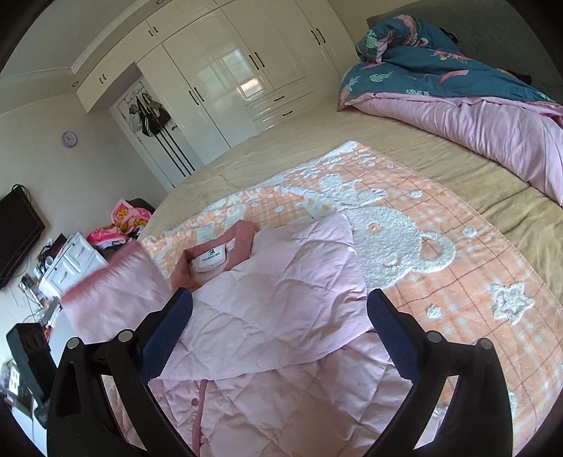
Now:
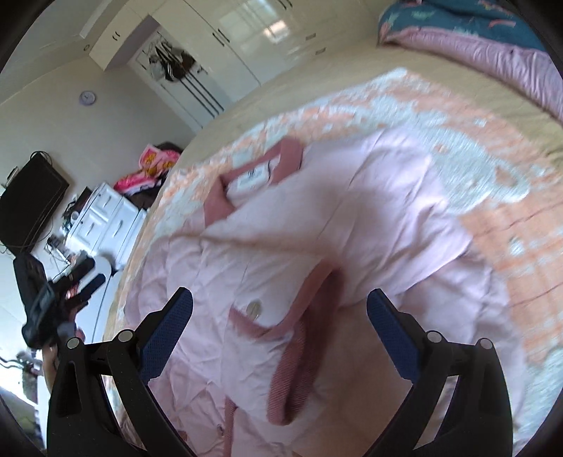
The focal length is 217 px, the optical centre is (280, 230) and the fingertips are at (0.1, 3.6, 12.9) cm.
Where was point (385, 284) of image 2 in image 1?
[304, 354]
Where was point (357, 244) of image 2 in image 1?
[285, 324]
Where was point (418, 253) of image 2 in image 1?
[331, 331]
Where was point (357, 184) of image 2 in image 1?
[287, 276]
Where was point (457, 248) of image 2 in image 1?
[365, 325]
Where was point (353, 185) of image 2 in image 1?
[285, 277]
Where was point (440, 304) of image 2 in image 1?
[349, 368]
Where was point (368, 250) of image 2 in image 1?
[292, 330]
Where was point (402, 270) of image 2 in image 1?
[317, 344]
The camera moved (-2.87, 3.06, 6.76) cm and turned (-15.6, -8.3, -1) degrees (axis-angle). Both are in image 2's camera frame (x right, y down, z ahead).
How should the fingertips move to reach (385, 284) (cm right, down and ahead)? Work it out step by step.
In image 1: (304, 354)
Lens distortion: too large to triangulate
Estimated depth ≈ 15.5 cm
Right of the camera ≈ 8.4 cm
Down from the camera ≈ 4.3 cm
From the fingertips = (right, down, depth) − fingertips = (8.4, 4.3, 15.5) − (0.1, 3.6, 12.9) = (8.3, 0.7, 2.6) cm
Would the fingertips close on that exact spot? no
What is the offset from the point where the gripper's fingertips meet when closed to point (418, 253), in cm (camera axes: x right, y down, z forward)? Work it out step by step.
In image 1: (331, 331)
Lens distortion: too large to triangulate
Estimated depth ≈ 14.9 cm
Right of the camera ≈ 11.3 cm
Down from the camera ≈ 1.8 cm
From the fingertips = (right, down, depth) − fingertips = (11.3, 1.8, 14.9) − (0.1, 3.6, 12.9) = (11.2, -1.8, 2.0) cm
Would the fingertips close on that exact spot? no
